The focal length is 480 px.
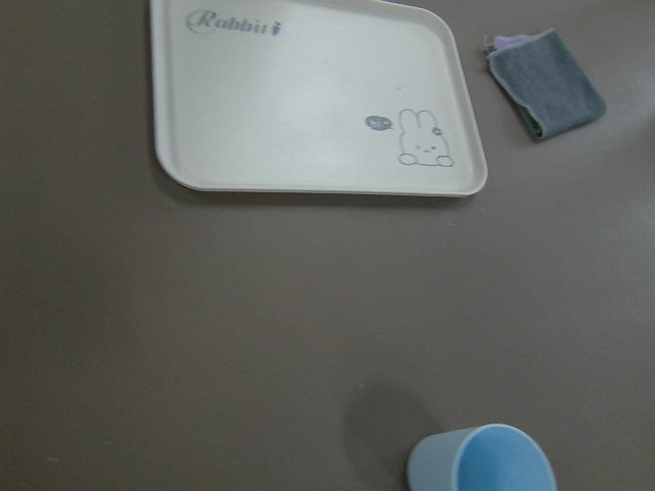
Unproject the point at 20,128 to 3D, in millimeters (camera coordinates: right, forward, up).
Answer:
(-230, 356, 90)

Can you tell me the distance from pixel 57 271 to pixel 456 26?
0.478 m

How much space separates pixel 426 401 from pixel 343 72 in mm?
315

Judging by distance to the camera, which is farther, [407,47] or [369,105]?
[407,47]

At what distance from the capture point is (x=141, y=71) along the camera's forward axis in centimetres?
40.1

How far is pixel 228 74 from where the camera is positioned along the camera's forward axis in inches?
16.70

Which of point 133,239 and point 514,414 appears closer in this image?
point 133,239

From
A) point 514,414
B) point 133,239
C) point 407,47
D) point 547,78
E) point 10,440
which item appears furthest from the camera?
point 547,78

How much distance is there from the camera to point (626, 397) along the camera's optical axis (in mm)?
453

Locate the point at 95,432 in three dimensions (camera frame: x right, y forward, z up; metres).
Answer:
(-0.152, 0.311, -0.121)

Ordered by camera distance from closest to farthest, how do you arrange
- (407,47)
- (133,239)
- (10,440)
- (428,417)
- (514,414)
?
(10,440)
(133,239)
(428,417)
(514,414)
(407,47)

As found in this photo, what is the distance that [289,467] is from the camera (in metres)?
0.341

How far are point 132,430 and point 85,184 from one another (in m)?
0.182

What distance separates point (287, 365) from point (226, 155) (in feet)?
0.587

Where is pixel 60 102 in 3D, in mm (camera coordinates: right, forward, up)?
(-209, 371, 114)

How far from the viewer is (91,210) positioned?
353 mm

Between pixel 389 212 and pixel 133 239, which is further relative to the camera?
pixel 389 212

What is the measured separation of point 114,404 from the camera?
0.319 metres

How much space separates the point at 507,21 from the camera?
572 mm

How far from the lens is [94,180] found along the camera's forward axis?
14.20 inches

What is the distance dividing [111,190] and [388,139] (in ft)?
0.821

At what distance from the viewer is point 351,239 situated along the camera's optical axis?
41.4 cm

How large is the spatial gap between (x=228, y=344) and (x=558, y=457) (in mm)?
300
